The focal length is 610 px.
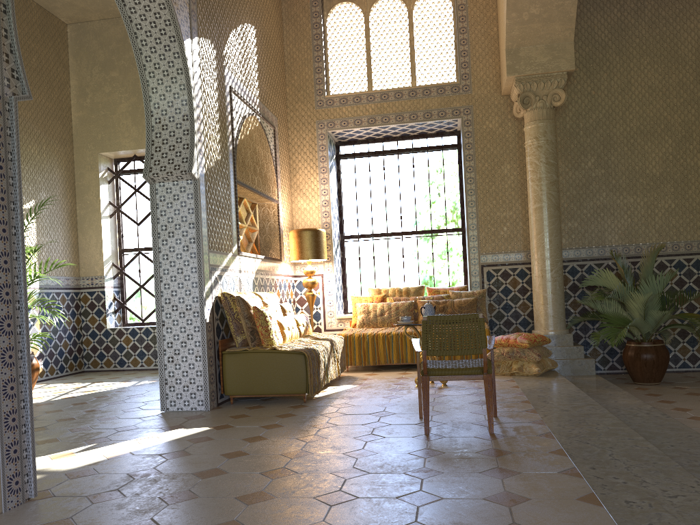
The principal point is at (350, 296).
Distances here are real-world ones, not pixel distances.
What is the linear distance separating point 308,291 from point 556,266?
4.78m

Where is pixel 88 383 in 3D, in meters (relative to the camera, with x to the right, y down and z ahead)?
(-5.06, 1.69, 11.70)

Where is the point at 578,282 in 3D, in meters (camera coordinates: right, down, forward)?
(4.56, -0.27, 12.07)

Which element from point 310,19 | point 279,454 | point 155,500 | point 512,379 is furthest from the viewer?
point 310,19

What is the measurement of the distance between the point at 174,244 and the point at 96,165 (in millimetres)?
6967

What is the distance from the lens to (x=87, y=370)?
13.8 metres

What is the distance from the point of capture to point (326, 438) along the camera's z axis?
244 inches

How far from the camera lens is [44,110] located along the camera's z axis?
42.4 feet

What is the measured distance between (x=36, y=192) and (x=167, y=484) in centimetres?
987

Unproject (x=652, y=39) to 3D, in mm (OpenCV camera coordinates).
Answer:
(5902, -5001, 11809)

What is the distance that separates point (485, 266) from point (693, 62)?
18.1 ft

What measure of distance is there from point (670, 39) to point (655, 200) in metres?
3.12

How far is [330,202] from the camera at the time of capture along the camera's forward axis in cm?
1288

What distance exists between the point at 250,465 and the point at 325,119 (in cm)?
920

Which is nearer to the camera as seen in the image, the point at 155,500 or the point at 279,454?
the point at 155,500

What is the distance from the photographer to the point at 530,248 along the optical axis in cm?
1221

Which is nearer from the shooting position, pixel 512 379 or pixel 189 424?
pixel 189 424

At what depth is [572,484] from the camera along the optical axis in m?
4.39

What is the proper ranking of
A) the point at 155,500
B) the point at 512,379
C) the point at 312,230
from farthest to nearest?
1. the point at 312,230
2. the point at 512,379
3. the point at 155,500

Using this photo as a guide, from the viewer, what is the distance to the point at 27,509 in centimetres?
444

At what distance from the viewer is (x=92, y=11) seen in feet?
43.7

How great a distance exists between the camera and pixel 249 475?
502 centimetres

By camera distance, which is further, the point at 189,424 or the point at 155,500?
the point at 189,424
